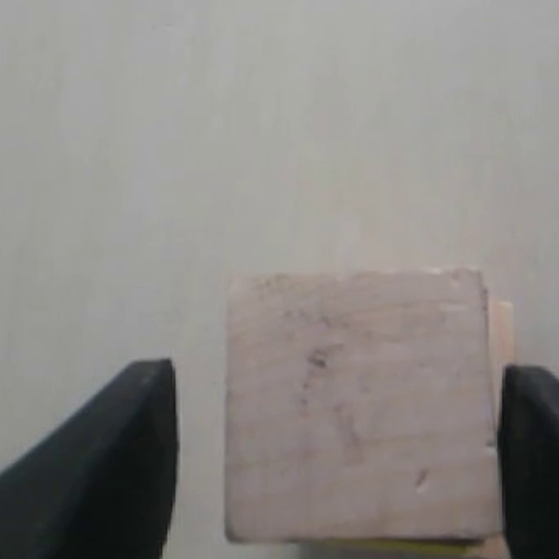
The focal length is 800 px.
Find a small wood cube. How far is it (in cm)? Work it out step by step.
Position in the image: (363, 403)
Endpoints: (227, 406), (493, 404)
Apparent size = √((493 − 227)² + (406 − 404)²) = 266 px
Real size ≈ 4.0 cm
Depth = focal length × real size ÷ apparent size = 800 × 4.0 ÷ 266 = 12.0 cm
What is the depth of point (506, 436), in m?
0.114
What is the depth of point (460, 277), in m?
0.125
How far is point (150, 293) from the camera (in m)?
0.370
